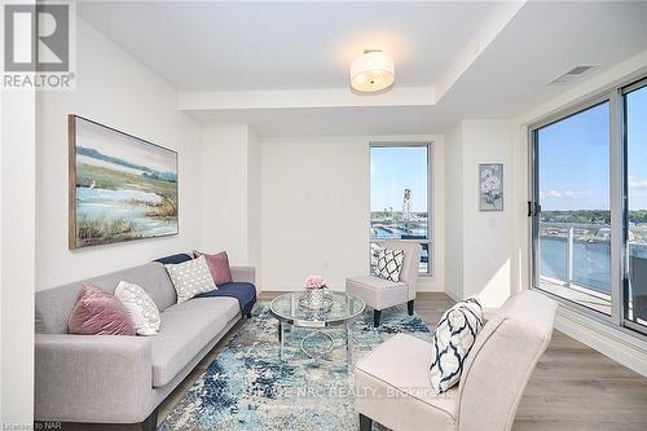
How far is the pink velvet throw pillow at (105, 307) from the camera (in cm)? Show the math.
Endpoints: (68, 324), (134, 324)
Real size: about 38.7 cm
Size in the image = 134 - 68 = 66 px
Focal length: about 290 px
Distance = focal length * real size / size in the image = 290 * 38.7 / 66 = 170.0 cm
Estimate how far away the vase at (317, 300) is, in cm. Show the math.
Endpoints: (317, 288), (317, 309)
Real size: about 19.1 cm
Size in the image = 309 - 288 = 21 px
Distance = focal length * real size / size in the image = 290 * 19.1 / 21 = 263.8 cm
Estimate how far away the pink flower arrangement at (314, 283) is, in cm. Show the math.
Endpoints: (304, 283), (325, 282)
Real size: about 19.3 cm
Size in the image = sqrt((325 - 304)^2 + (283 - 282)^2) = 21 px
Distance = focal length * real size / size in the image = 290 * 19.3 / 21 = 266.5 cm
